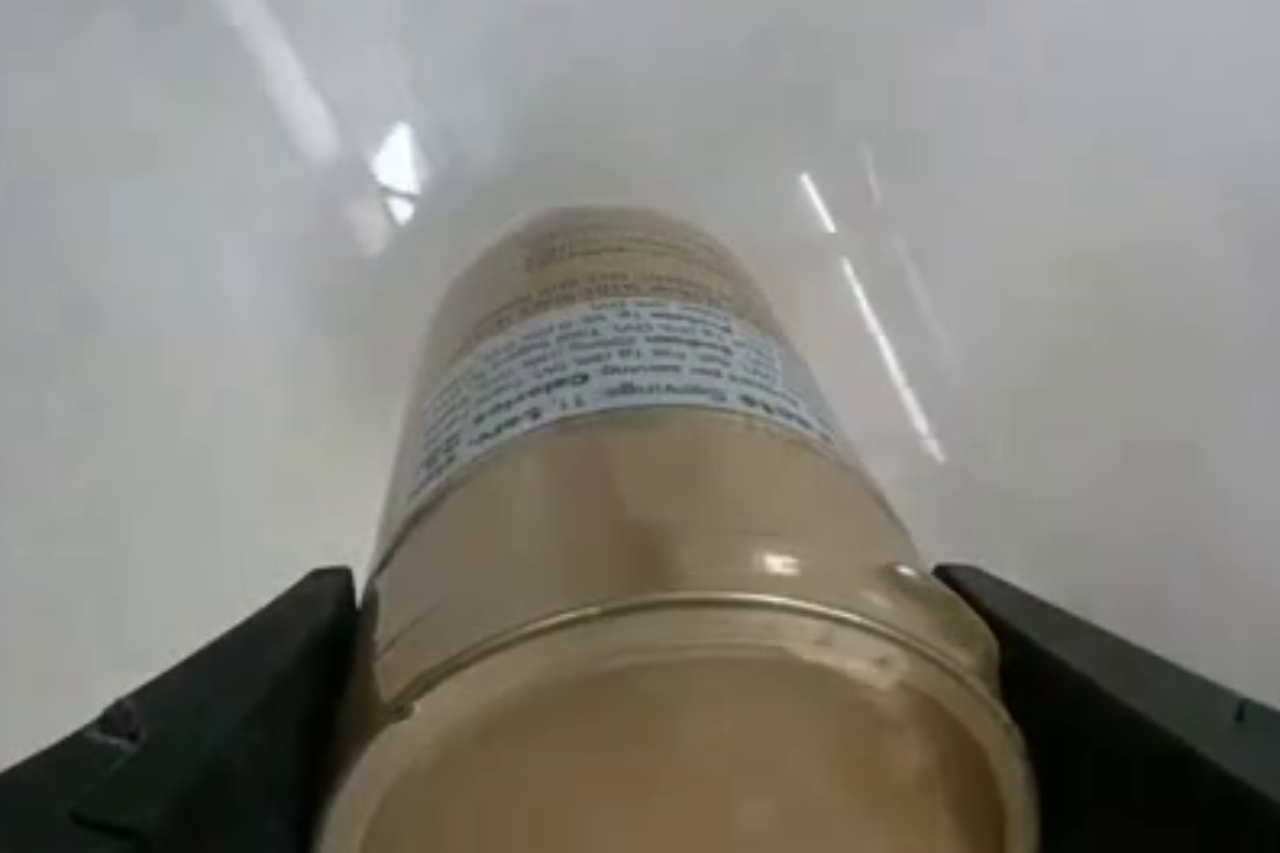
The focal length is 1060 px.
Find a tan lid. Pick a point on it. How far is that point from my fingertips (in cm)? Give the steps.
Where the fingertips would meet: at (672, 629), depth ≈ 10.9 cm
Tan lid: at (680, 828), depth ≈ 8.1 cm
Ahead = object depth − fingertip depth = 8.1 − 10.9 = -2.8 cm
Right of the fingertips ≈ -0.2 cm
Down from the fingertips ≈ 1.1 cm
Straight-line distance = √(ahead² + right² + down²) = √((-2.8)² + (-0.2)² + 1.1²) = 3.0 cm
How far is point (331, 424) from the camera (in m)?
0.258
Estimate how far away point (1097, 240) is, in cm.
24.8
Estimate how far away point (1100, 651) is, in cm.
8.5
